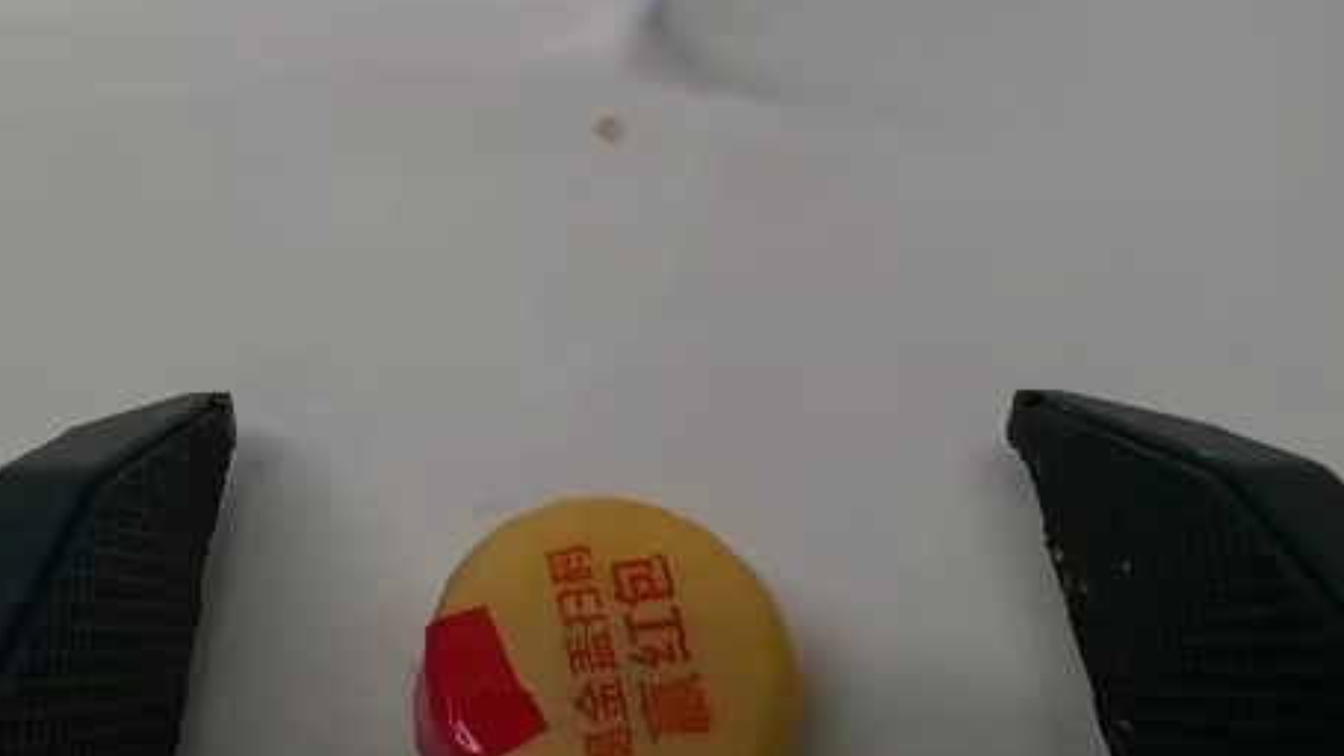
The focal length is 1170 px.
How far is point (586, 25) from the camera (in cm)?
16.0
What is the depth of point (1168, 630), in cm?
7.8
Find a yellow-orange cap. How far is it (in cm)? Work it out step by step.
Pixel: (609, 701)
Edges: (422, 663), (794, 733)
Size in the image = sqrt((794 - 422)^2 + (733 - 663)^2) = 379 px
Actual size: about 2.9 cm
Distance = focal length * actual size / size in the image = 1170 * 2.9 / 379 = 9.0 cm
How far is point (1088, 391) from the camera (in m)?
0.12
